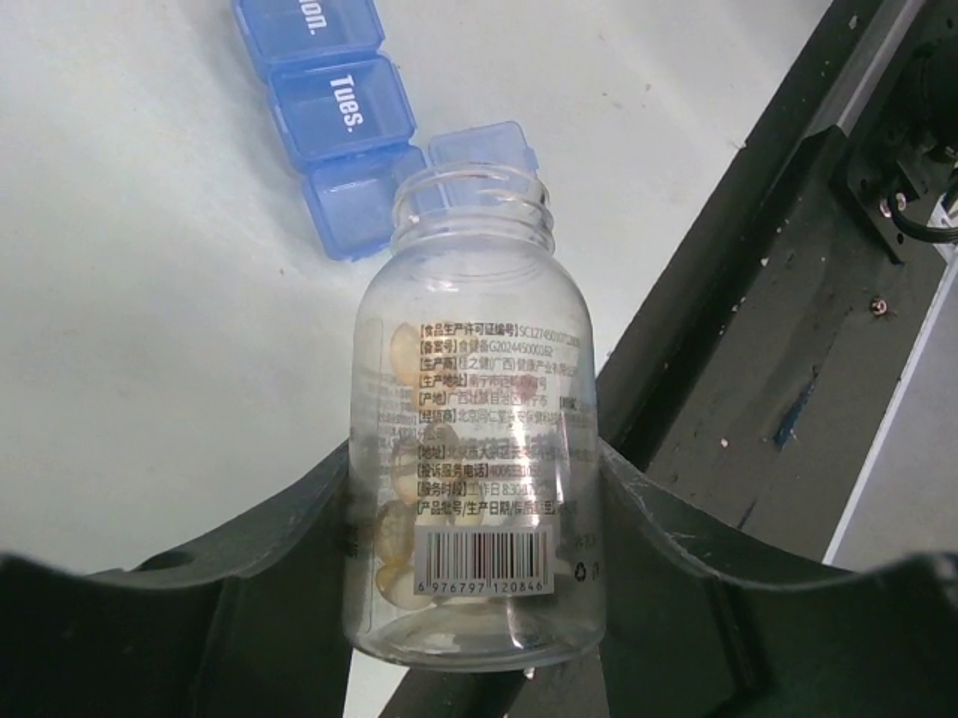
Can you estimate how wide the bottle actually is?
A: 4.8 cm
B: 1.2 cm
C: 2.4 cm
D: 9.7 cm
A
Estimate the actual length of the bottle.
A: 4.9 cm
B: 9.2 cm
B
